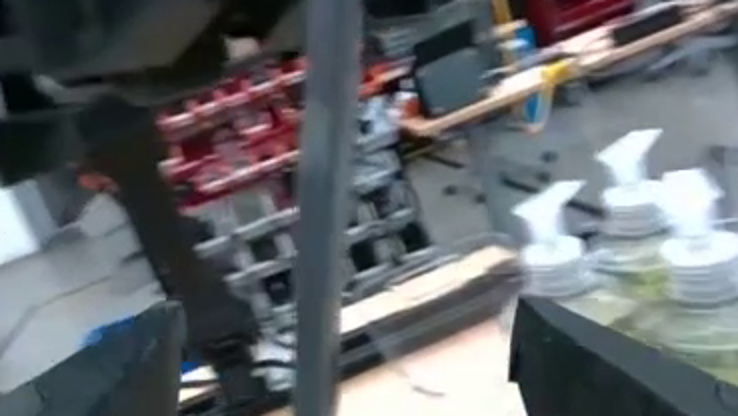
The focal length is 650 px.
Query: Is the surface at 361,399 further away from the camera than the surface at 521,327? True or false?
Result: true
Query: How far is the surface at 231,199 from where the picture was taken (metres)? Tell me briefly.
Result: Maybe 2.38 m.
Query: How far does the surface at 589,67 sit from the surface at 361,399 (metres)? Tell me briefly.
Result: 1.97 m
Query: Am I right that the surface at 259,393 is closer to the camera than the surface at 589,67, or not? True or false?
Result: true
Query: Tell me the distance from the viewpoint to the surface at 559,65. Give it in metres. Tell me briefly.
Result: Estimated at 2.42 m.
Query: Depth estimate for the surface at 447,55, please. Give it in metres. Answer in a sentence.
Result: The surface at 447,55 sits about 2.34 m away.
